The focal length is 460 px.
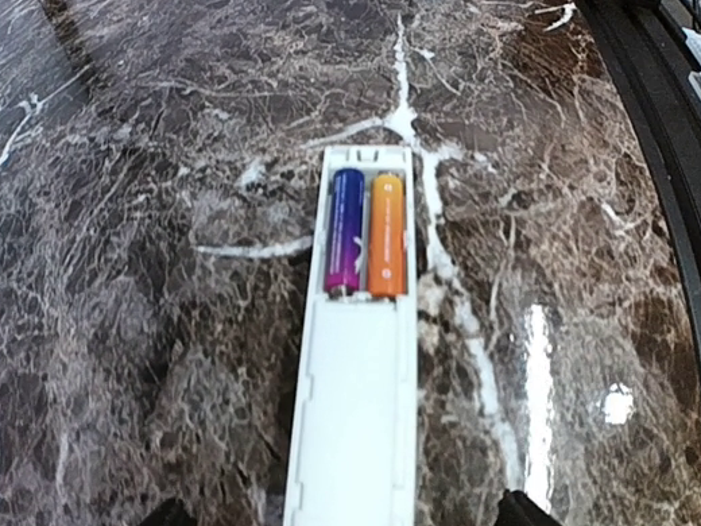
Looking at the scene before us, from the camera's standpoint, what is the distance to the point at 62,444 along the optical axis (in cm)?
12.2

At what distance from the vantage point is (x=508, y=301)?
14.2cm

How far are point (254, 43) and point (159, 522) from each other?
23.7 centimetres

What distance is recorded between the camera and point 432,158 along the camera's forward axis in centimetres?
17.8

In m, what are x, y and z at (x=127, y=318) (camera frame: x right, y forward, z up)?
(-0.077, 0.146, -0.019)

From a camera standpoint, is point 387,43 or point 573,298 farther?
point 387,43

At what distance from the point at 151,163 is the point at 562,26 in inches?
9.65

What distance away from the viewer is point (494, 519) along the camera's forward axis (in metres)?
0.107

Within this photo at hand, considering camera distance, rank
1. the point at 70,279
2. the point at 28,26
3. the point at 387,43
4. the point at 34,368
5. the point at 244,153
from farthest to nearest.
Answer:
the point at 28,26 > the point at 387,43 > the point at 244,153 > the point at 70,279 > the point at 34,368

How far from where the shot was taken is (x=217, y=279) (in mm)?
153

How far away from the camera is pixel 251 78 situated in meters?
0.216

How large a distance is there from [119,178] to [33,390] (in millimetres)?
98

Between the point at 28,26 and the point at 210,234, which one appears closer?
the point at 210,234

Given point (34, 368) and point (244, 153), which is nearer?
point (34, 368)

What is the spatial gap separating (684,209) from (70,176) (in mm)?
275

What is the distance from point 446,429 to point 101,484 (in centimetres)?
10.5

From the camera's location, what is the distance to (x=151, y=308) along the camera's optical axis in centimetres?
14.8

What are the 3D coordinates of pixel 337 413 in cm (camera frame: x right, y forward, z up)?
(-0.3, 10.4, -3.5)

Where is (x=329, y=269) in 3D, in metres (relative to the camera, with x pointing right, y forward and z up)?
(-0.006, 0.126, -0.002)

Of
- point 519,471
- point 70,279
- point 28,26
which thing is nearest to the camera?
point 519,471

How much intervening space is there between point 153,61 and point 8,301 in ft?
0.527

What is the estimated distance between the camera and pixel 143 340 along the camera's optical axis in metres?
0.142

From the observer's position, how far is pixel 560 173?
6.76 inches
